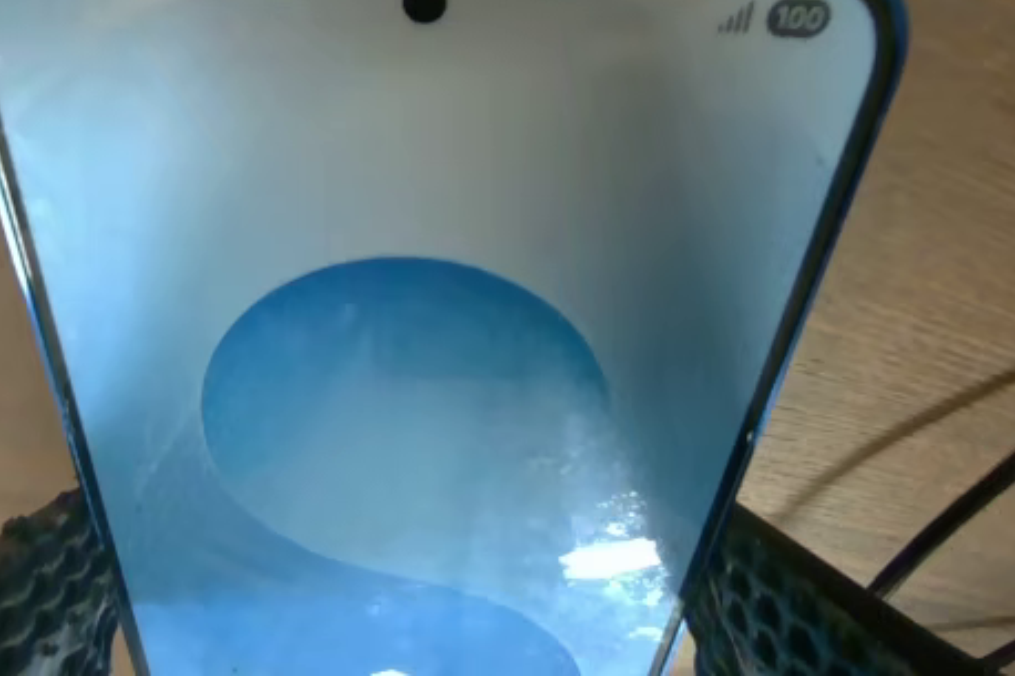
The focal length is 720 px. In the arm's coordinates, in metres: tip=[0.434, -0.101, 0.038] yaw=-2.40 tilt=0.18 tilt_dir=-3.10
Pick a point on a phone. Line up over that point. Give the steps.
Phone: pixel (424, 169)
Spot straight below the gripper: (410, 533)
Offset right in the picture ≈ 0.000 m
Offset up in the picture ≈ 0.055 m
Picture right, in the arm's axes = (cos(yaw), sin(yaw)) = (cos(-2.40), sin(-2.40)) = (-0.737, -0.675)
Picture up, in the arm's axes = (-sin(yaw), cos(yaw)) = (0.675, -0.737)
Move = offset right × picture right + offset up × picture up = 0.000 × (-0.737, -0.675) + 0.055 × (0.675, -0.737) = (0.037, -0.041) m
Goal = tip + move = (0.434, -0.101) + (0.037, -0.041) = (0.471, -0.142) m
Length of the move = √(0.037² + (-0.041)²) = 0.055 m
Lined up before moving (within 0.02 m)? 0.055 ≥ 0.02, so no
